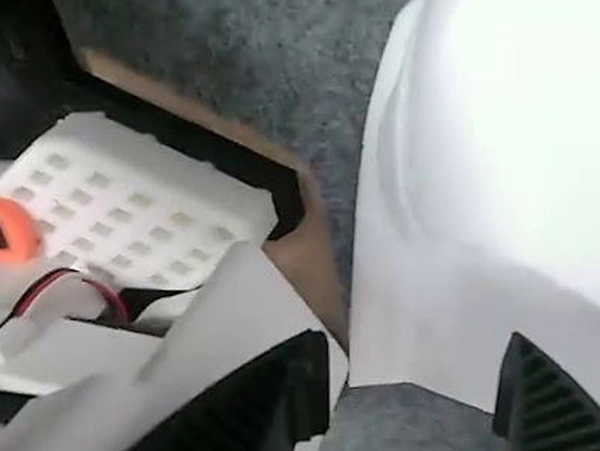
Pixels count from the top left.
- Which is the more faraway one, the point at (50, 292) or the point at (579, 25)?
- It would be the point at (50, 292).
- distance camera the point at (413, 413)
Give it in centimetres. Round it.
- 20 centimeters, roughly.
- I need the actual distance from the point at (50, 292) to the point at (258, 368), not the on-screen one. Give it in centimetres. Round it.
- Best guess: 8 centimeters.
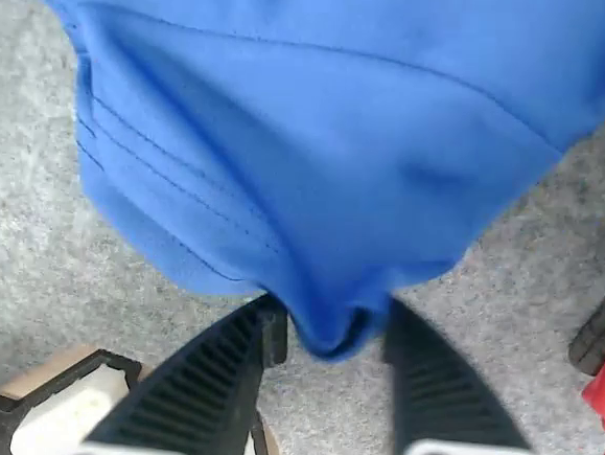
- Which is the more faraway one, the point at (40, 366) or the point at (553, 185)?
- It would be the point at (40, 366).
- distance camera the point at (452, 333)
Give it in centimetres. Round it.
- 19 centimeters, roughly.
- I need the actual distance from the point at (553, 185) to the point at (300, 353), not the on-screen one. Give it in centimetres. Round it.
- Best guess: 11 centimeters.
